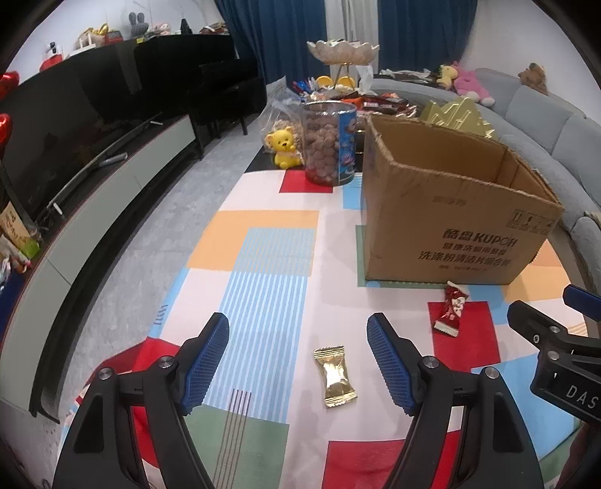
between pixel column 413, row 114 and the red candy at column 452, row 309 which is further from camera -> pixel column 413, row 114
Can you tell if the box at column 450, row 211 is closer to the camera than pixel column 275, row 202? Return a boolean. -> true
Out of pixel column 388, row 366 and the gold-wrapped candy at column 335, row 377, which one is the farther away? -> the gold-wrapped candy at column 335, row 377
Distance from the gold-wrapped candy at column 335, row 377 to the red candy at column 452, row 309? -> roughly 14.6 cm
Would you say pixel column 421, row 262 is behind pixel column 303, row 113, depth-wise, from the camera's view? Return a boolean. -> false
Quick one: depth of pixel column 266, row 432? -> roughly 16.8 cm
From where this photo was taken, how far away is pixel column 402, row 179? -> roughly 15.8 cm
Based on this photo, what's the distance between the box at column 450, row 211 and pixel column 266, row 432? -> roughly 26.1 cm
